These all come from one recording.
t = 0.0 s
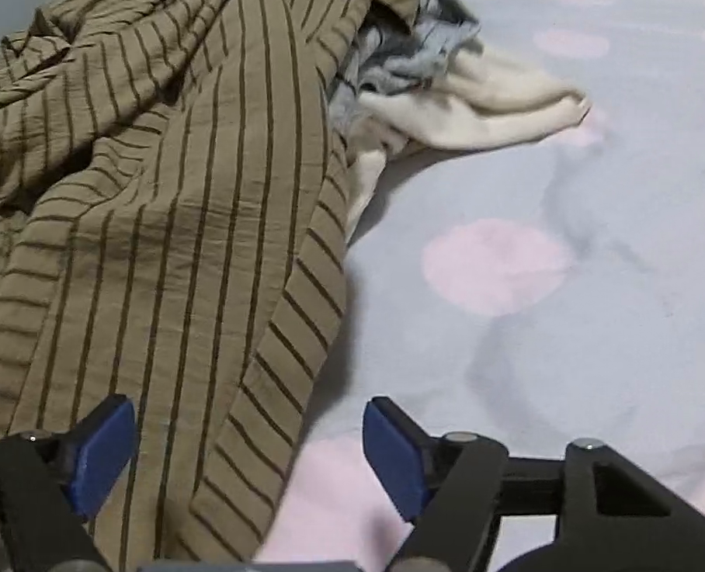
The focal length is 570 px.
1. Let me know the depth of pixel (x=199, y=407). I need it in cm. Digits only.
19.1
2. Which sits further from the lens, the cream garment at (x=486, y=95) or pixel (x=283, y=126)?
cream garment at (x=486, y=95)
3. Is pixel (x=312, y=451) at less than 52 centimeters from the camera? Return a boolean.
true
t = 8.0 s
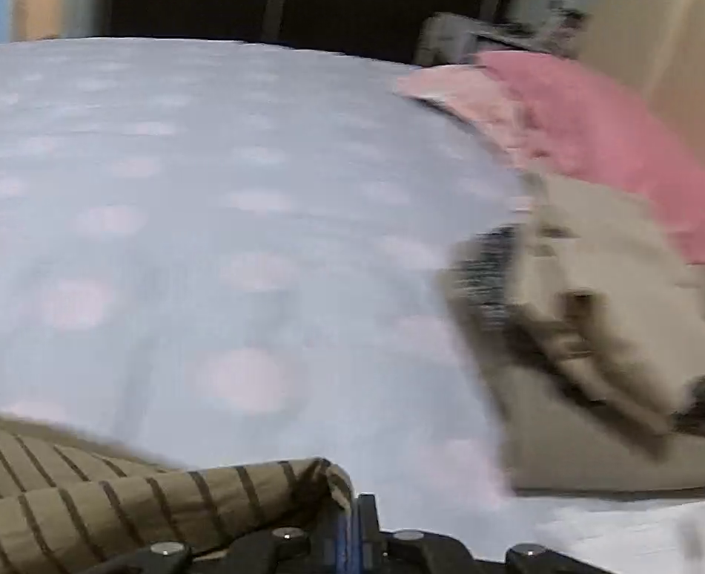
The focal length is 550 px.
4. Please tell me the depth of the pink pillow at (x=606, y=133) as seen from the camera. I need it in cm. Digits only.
77.3
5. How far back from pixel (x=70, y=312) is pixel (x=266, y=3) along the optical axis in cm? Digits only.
166.7
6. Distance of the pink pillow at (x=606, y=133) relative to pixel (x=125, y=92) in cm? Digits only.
80.7
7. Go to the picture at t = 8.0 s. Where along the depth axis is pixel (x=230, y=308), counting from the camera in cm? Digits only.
47.7
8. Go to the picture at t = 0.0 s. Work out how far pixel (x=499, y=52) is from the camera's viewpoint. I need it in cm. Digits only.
38.2
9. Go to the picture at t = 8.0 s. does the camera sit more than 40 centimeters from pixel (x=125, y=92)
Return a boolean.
true
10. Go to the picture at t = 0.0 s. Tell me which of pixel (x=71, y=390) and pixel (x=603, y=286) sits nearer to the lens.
pixel (x=71, y=390)
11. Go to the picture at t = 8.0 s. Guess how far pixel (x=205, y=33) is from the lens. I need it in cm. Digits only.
212.8
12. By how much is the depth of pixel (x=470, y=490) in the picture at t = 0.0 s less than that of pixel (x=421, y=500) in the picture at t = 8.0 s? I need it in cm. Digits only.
27.4
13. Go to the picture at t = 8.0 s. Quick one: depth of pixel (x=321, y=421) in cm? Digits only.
39.5
